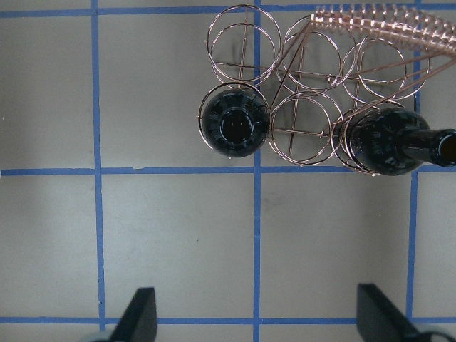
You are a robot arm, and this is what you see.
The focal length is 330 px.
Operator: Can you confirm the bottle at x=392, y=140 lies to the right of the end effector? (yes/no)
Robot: Yes.
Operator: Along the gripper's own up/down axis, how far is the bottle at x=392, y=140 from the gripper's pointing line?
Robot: Up 73 mm.
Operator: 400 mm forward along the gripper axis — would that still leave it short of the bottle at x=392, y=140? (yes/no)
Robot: No.
